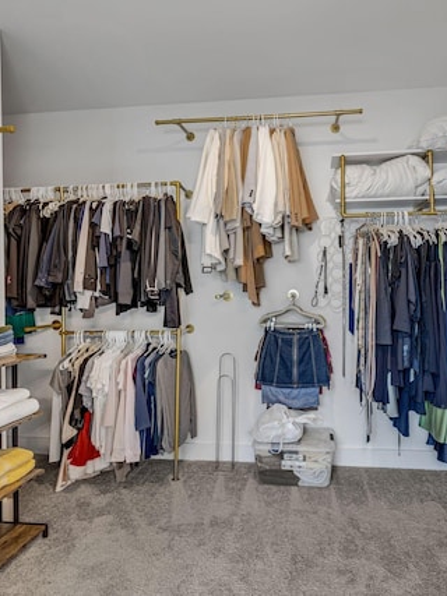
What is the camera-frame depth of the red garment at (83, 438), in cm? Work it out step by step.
Edge pixels: (90, 412), (70, 465)
Real size across the line of sight ≈ 36.4 cm
Size in the image = √((90 − 70)² + (465 − 412)²) = 57 px
Focal length ≈ 420 px
Depth = focal length × real size / size in the image = 420 × 36.4 / 57 = 268.2 cm
